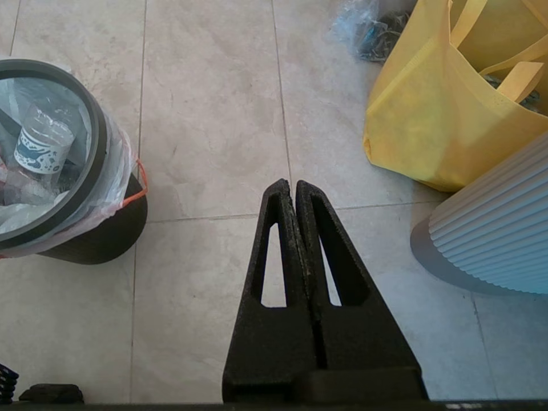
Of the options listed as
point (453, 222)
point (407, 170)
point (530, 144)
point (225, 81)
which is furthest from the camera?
point (225, 81)

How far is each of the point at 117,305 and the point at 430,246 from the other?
0.555 meters

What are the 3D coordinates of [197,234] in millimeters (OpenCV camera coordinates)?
(-147, 55, 695)

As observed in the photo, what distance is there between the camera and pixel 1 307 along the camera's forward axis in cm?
64.2

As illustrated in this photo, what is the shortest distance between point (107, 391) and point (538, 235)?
0.668 metres

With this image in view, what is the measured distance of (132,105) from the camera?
77.9cm

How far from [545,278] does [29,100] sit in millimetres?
740

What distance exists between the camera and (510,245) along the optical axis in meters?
0.468

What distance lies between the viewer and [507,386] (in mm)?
627

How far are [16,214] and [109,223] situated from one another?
4.51 inches

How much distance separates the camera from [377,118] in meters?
0.699

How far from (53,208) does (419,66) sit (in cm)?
55.2

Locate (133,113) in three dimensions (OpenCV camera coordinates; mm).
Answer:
(-299, -194, 771)

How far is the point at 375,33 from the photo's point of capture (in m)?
0.771

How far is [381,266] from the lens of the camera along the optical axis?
689 millimetres

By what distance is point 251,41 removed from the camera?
845mm

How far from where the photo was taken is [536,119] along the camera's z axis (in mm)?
410

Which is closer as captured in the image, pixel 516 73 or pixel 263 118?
pixel 516 73

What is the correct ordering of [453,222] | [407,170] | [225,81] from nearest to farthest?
1. [453,222]
2. [407,170]
3. [225,81]

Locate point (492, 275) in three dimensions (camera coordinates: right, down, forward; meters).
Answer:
(0.330, 0.106, 0.561)

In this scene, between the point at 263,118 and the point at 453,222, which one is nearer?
the point at 453,222

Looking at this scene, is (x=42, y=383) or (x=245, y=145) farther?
(x=245, y=145)

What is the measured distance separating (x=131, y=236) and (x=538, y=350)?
739 millimetres
